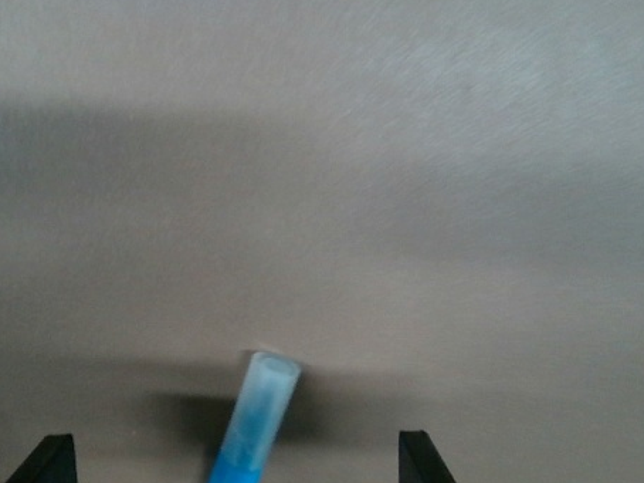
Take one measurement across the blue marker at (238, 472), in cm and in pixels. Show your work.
True size ≈ 1.6 cm
Endpoints: (213, 463), (259, 479)
Apparent size = √((259 − 213)² + (479 − 463)²) = 49 px
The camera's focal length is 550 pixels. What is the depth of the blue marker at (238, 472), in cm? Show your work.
Depth = focal length × true size ÷ apparent size = 550 × 1.6 ÷ 49 = 18.0 cm
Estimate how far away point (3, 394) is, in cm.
17.7
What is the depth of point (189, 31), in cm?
15.3
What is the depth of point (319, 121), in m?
0.159
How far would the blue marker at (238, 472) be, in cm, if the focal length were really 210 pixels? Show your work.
Depth = focal length × true size ÷ apparent size = 210 × 1.6 ÷ 49 = 6.9 cm
